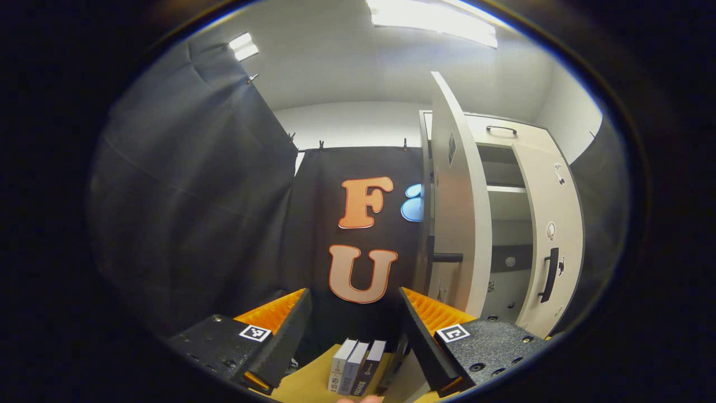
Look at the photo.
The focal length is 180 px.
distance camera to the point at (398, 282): 68.5 centimetres
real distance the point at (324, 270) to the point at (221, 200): 55.2 centimetres
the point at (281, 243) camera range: 72.9 centimetres
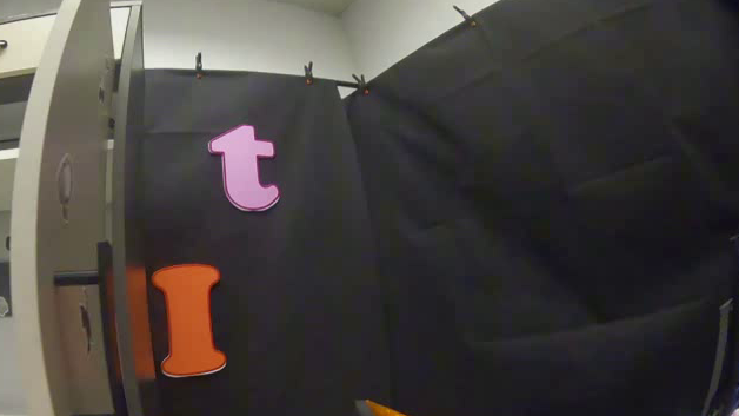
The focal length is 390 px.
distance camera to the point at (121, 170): 38.3 centimetres
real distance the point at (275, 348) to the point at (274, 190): 48.7 centimetres
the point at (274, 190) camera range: 101.7 centimetres
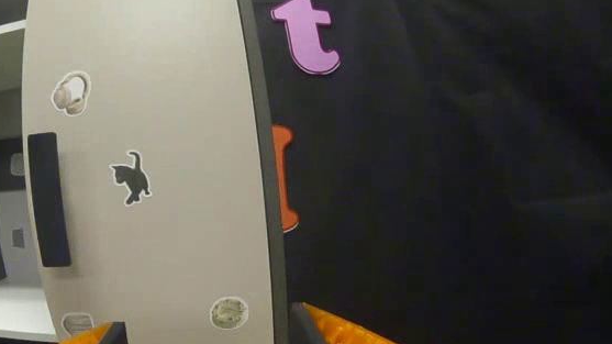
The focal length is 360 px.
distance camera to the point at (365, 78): 101.5 centimetres
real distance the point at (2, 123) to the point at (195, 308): 65.0 centimetres
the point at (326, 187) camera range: 97.6 centimetres
